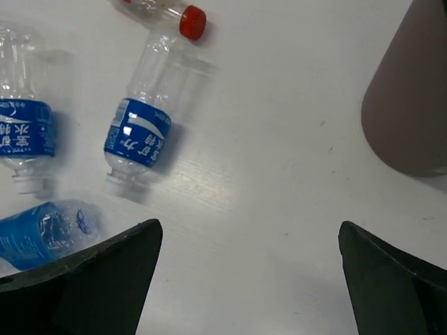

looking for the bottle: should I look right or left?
left
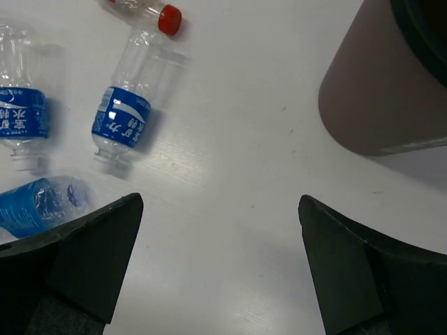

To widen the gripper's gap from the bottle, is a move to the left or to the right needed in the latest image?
right
